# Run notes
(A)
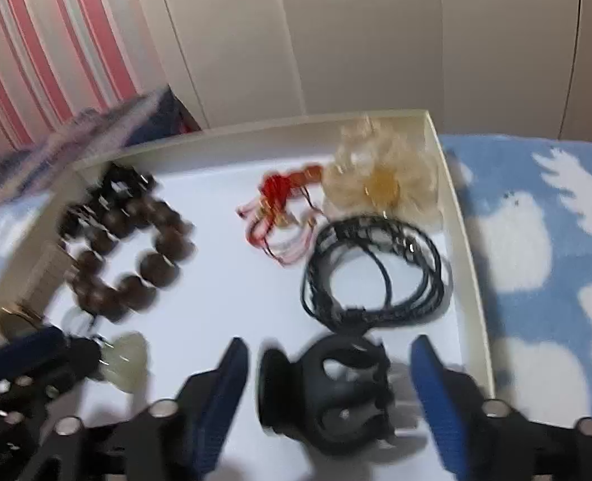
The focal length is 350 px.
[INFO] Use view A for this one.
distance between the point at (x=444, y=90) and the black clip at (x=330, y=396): 95.3cm
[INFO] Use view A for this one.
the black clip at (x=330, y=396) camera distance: 10.5cm
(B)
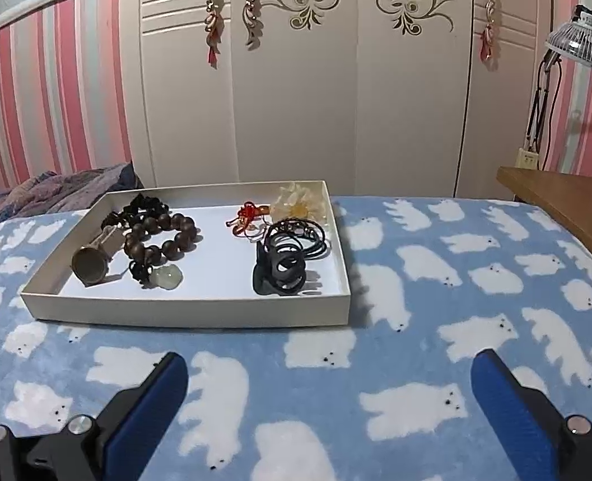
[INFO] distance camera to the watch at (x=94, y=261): 32.1cm
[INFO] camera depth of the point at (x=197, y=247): 39.1cm
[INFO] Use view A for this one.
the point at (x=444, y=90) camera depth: 83.1cm
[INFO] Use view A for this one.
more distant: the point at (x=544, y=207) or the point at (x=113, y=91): the point at (x=113, y=91)
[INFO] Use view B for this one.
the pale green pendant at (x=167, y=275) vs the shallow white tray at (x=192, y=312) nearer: the shallow white tray
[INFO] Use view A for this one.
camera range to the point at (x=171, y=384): 15.6cm
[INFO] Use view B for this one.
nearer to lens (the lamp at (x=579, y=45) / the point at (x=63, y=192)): the lamp at (x=579, y=45)
